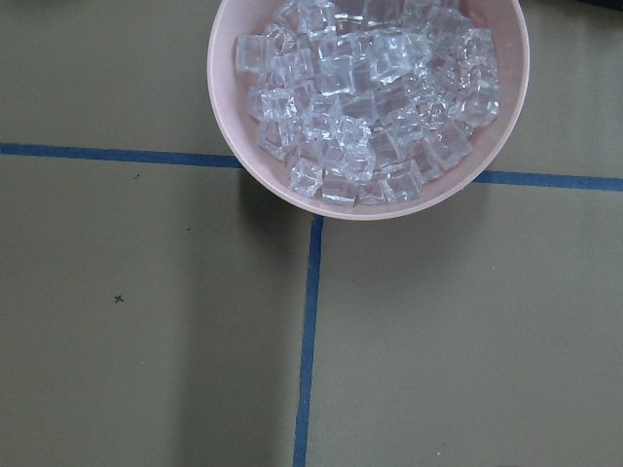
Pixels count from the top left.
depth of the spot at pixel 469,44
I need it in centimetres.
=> 31.0
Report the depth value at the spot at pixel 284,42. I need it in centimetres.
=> 33.0
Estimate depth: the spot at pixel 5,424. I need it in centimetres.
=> 39.3
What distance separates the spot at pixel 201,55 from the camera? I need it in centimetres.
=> 39.3
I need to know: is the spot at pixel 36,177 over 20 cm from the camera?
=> Yes.
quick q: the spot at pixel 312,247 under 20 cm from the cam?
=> No.
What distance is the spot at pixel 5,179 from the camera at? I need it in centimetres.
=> 40.1
